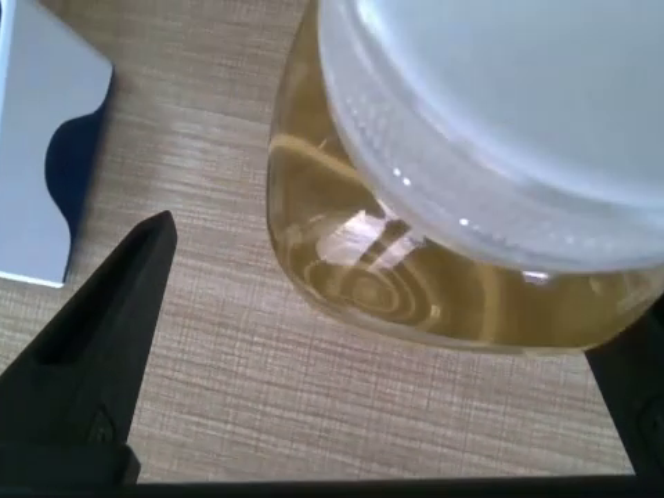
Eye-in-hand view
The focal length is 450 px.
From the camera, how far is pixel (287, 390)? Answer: 8.1 in
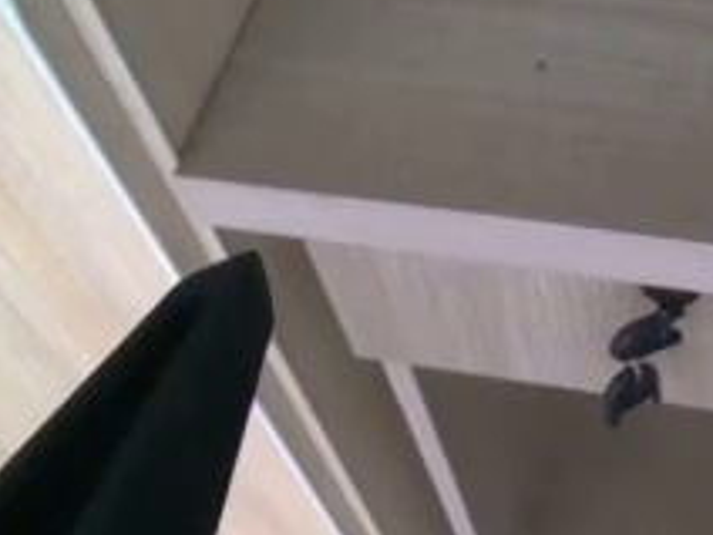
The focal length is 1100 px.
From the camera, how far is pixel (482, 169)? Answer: 14.7 in
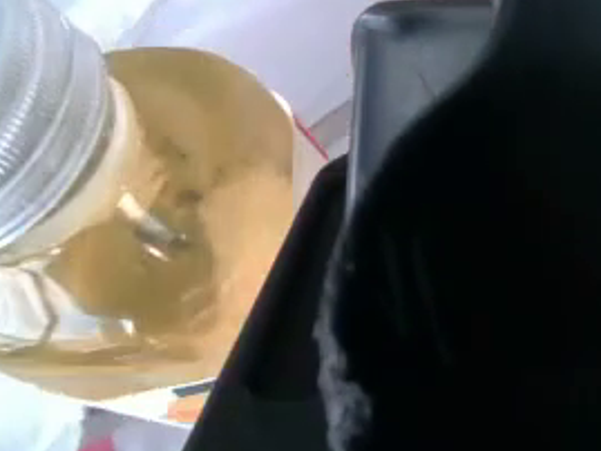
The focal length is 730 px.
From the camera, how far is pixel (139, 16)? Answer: 10.3 in
